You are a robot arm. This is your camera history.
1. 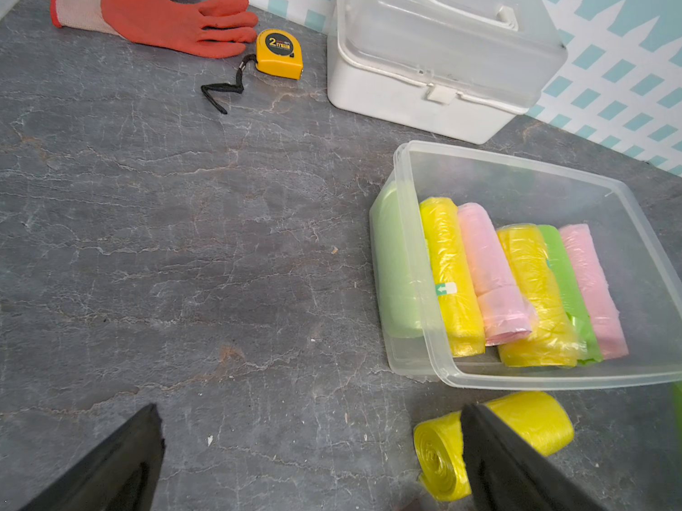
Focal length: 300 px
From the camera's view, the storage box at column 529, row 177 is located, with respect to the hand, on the right.
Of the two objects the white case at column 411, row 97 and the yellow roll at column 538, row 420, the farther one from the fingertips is the white case.
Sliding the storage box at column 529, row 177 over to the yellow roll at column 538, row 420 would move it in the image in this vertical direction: down.
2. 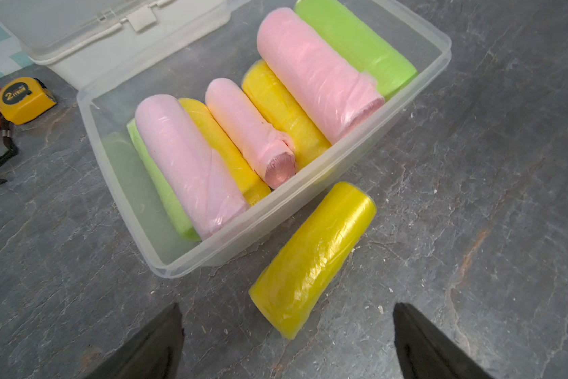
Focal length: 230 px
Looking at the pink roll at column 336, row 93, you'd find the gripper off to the left in this shot.
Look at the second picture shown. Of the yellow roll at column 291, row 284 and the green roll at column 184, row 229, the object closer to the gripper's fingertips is the yellow roll.
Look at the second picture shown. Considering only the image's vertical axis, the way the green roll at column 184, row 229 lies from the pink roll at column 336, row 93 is down.
